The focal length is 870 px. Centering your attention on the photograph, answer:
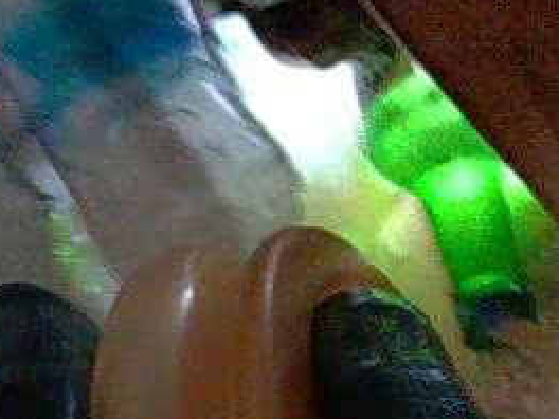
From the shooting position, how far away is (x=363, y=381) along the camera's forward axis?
0.073 m

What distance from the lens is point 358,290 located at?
0.287 feet

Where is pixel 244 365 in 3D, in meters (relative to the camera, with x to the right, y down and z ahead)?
(-0.003, 0.014, 0.076)

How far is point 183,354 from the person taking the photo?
77 mm

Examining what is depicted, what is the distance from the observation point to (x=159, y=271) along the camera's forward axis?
91 mm

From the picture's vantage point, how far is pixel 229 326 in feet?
0.267

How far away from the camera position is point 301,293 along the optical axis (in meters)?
0.087

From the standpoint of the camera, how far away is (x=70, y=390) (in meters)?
0.073

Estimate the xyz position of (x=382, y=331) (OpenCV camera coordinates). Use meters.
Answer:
(0.009, 0.011, 0.079)

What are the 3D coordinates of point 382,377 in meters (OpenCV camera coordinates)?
(0.008, 0.014, 0.073)

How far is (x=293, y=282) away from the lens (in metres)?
0.087

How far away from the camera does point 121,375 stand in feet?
0.257
